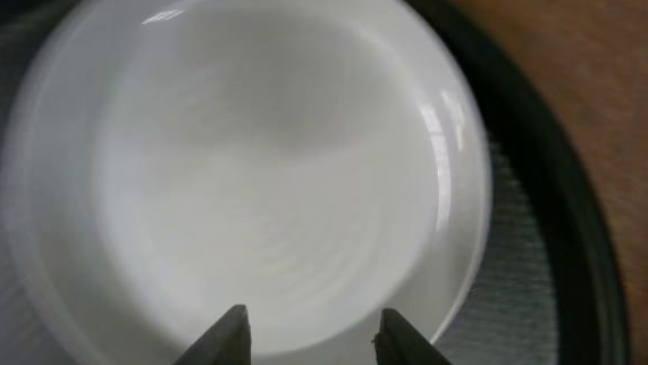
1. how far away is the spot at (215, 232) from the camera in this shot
Depth: 6.4 in.
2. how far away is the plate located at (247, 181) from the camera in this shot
Depth: 6.3 in.
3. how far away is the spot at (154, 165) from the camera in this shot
Depth: 6.4 in.
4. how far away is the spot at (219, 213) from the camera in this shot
Depth: 6.4 in.
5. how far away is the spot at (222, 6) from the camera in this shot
Depth: 5.9 in.
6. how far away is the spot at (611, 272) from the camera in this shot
Depth: 5.4 in.
